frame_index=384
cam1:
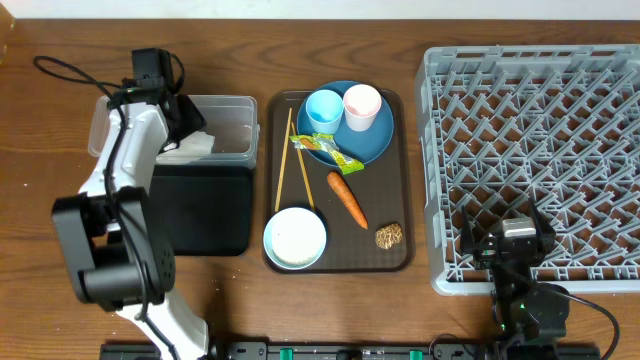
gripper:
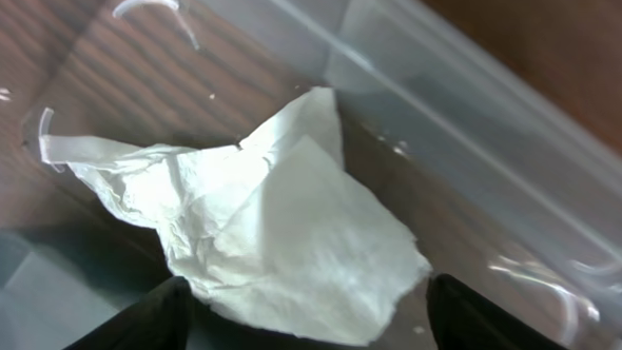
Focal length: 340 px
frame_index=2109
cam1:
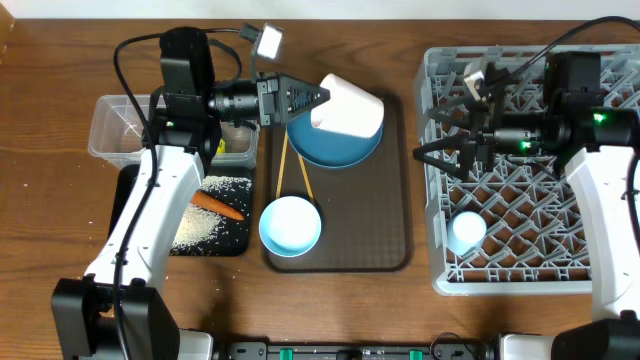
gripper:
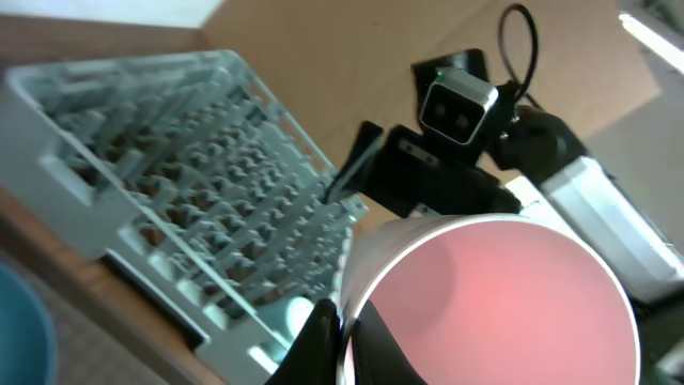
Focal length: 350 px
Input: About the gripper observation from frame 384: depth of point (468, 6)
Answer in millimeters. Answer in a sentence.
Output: From the lens, point (468, 6) is about 170 millimetres away.
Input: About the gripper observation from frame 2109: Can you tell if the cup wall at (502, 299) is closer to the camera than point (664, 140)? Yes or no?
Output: Yes
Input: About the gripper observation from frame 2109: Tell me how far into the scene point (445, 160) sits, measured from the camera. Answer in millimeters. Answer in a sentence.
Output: The depth at point (445, 160) is 288 millimetres.
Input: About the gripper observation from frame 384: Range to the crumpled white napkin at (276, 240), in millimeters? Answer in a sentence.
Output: Relative to the camera, the crumpled white napkin at (276, 240) sits at a depth of 146 millimetres.
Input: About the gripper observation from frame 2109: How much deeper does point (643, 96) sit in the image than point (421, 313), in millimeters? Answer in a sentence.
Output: Point (643, 96) sits deeper in the scene than point (421, 313), by 669 millimetres.
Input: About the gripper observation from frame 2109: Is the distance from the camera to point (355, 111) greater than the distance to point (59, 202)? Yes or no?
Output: Yes
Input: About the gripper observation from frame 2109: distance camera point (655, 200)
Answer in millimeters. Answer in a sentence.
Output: The distance from the camera to point (655, 200) comes out to 2465 millimetres.
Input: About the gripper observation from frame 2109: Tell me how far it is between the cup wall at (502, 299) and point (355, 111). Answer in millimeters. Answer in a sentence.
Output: The segment joining the cup wall at (502, 299) and point (355, 111) has a length of 840 millimetres.
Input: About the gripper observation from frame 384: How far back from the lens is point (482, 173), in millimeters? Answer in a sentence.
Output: Looking through the camera, point (482, 173) is about 173 millimetres away.
